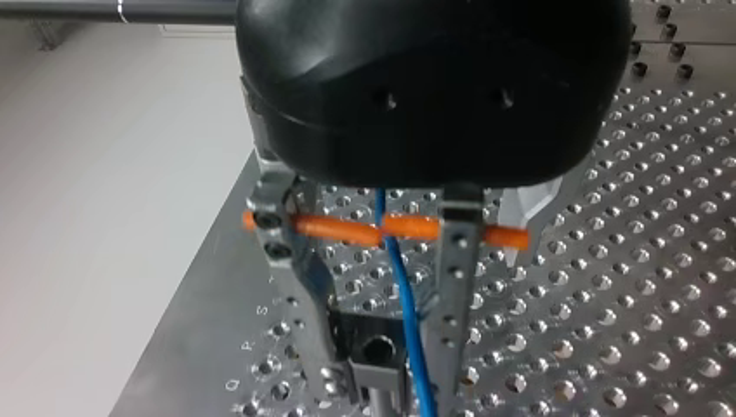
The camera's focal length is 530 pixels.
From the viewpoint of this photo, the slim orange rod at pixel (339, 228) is 0.08 meters away.
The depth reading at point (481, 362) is 0.24 meters.
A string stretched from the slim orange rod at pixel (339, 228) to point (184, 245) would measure 1.29 meters.
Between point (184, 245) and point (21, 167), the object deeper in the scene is point (21, 167).
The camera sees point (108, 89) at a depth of 1.74 meters.
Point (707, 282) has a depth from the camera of 0.26 meters.
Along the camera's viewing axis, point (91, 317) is 1.17 meters out.
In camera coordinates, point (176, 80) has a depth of 1.74 meters.
